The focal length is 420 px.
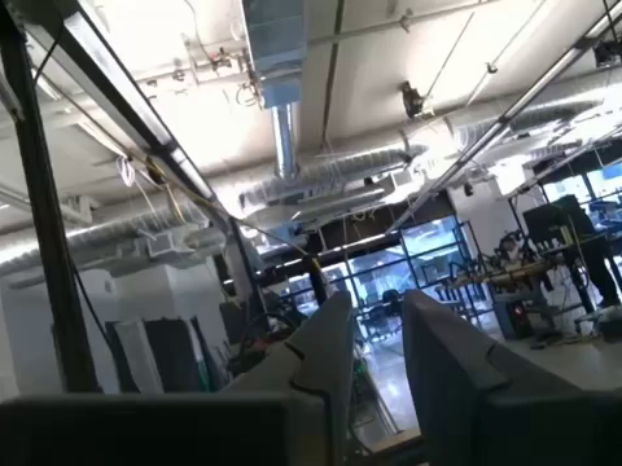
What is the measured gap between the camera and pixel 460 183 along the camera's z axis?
5.439 m

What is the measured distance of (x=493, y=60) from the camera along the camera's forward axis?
3.883 metres

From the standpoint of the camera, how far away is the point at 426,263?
519.4 cm

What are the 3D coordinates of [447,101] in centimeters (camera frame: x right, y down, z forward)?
(147.6, -141.4, 442.8)

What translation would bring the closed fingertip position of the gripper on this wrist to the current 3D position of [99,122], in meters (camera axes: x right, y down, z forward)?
(-1.395, -0.744, 2.732)

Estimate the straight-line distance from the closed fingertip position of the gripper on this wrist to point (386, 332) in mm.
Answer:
4869

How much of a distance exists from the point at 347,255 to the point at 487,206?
1930 millimetres

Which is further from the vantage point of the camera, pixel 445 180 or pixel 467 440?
pixel 445 180

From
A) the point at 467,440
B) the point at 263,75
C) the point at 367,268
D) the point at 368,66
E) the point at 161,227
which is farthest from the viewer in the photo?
the point at 367,268

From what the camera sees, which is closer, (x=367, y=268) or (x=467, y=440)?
(x=467, y=440)

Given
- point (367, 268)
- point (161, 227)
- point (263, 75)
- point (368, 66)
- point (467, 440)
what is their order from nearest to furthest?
point (467, 440) → point (263, 75) → point (368, 66) → point (161, 227) → point (367, 268)

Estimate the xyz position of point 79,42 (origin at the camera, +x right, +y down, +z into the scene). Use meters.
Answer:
(-0.738, -0.614, 1.396)

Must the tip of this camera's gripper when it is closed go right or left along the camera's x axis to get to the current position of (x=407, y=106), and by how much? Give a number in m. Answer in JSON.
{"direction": "right", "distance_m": 0.927}

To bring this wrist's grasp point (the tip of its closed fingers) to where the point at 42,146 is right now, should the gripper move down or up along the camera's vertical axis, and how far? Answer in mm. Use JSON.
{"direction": "up", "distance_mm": 176}

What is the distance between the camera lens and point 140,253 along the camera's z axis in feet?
15.878

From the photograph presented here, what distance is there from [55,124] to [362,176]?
10.348ft

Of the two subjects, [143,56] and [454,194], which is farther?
[454,194]

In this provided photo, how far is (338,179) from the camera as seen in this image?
190.94 inches

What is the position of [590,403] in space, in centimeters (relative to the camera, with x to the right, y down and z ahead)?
(2.8, 1.7, 3.9)

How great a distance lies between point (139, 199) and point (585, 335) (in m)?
4.748

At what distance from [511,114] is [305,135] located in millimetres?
2199

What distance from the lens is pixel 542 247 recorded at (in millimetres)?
4664

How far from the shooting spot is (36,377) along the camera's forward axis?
15.018 feet

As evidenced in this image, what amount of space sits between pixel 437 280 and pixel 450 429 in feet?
17.432

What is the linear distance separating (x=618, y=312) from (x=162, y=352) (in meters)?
5.088

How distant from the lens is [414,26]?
314.9 centimetres

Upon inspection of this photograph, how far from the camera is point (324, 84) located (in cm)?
355.5
